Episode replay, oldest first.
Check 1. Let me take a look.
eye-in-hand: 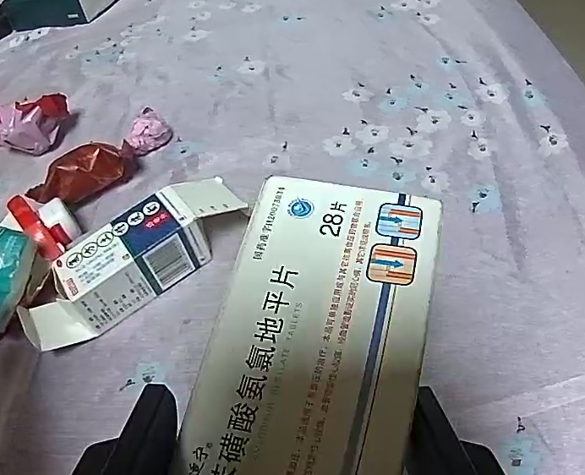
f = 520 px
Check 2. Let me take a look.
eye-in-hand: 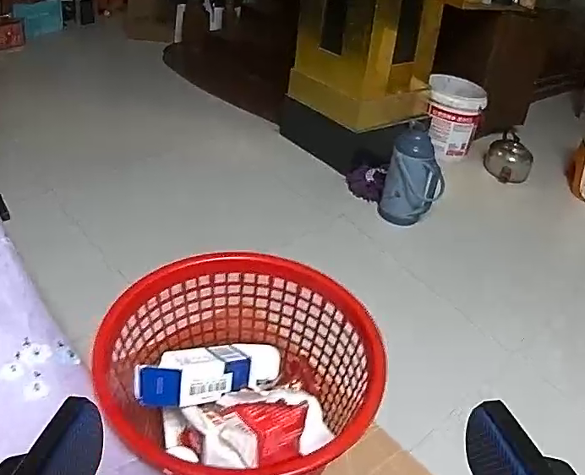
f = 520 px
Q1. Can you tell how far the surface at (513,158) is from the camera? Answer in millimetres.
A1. The surface at (513,158) is at a depth of 2238 mm.

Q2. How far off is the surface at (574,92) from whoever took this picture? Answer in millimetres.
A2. In this image, the depth of the surface at (574,92) is roughly 3665 mm.

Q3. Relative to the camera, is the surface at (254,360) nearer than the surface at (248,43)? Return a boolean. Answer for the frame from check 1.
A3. True

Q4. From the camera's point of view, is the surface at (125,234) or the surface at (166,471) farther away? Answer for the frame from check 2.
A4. Between the surface at (166,471) and the surface at (125,234), the one lying at greater depth is the surface at (125,234).

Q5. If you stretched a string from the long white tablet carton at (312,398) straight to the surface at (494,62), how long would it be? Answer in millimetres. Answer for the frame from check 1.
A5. The segment joining the long white tablet carton at (312,398) and the surface at (494,62) has a length of 331 mm.

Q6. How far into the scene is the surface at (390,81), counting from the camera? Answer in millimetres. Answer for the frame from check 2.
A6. The image puts the surface at (390,81) at a depth of 2040 mm.

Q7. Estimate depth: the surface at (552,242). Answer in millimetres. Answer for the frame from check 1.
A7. Seen from the camera, the surface at (552,242) lies at a depth of 245 mm.

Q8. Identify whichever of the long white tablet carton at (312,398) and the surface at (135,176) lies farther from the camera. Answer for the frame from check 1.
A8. Of the two, the long white tablet carton at (312,398) and the surface at (135,176), the farther is the surface at (135,176).

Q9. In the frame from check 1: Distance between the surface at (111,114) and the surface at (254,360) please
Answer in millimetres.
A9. The vector from the surface at (111,114) to the surface at (254,360) has a length of 333 mm.

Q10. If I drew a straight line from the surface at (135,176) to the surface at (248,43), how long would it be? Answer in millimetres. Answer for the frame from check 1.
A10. The surface at (135,176) and the surface at (248,43) are 169 mm apart.

